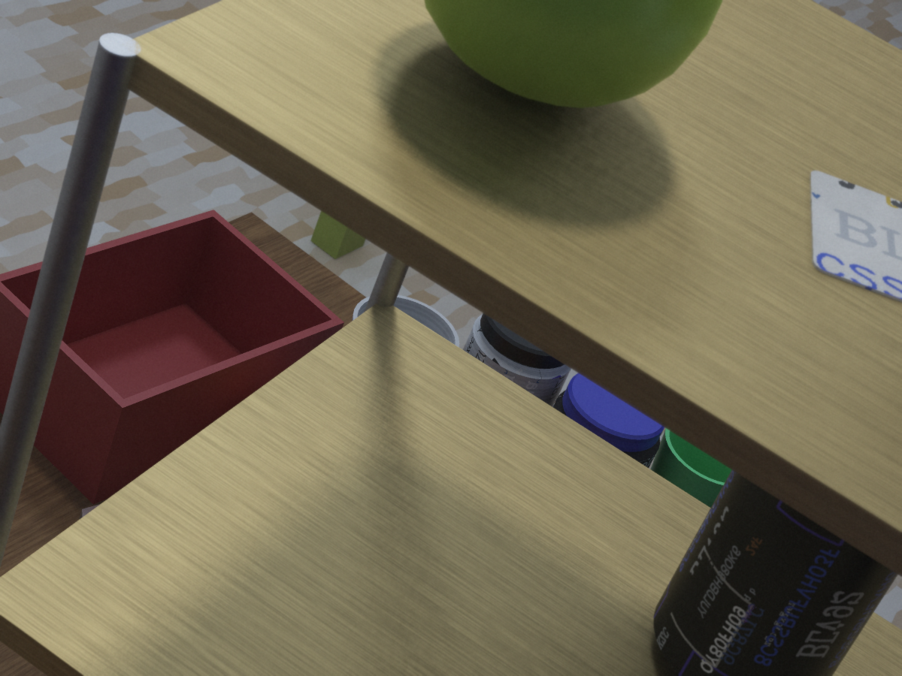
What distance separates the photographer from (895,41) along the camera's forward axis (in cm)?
481.4

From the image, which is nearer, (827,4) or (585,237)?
(585,237)

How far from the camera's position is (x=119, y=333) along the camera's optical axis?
1379 millimetres

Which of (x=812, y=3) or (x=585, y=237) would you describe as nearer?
(x=585, y=237)

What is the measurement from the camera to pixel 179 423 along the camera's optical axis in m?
1.256

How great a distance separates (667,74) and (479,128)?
0.173 ft

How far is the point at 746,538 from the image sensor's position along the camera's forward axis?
24.81 inches

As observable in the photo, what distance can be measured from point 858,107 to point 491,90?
13.4 centimetres

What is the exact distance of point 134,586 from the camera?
62.1 centimetres

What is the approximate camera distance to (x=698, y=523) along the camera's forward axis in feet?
2.439

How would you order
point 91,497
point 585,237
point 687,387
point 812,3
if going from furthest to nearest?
1. point 91,497
2. point 812,3
3. point 585,237
4. point 687,387

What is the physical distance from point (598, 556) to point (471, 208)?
0.858 ft

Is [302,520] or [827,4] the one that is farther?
[827,4]

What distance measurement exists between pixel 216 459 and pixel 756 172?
236mm

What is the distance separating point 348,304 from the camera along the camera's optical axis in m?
1.503

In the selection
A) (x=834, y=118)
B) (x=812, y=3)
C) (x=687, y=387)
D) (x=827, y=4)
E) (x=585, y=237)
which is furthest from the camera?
(x=827, y=4)

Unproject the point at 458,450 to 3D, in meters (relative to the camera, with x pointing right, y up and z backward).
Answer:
(0.003, -0.042, -0.730)

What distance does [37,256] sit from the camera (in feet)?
9.853

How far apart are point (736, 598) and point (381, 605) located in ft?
0.387

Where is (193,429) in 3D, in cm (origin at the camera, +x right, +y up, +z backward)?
(-16.9, -6.0, -127.5)

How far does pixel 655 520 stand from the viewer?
73.6 centimetres

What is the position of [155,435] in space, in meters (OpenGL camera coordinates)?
(-0.189, -0.062, -1.244)

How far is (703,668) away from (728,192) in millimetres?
198
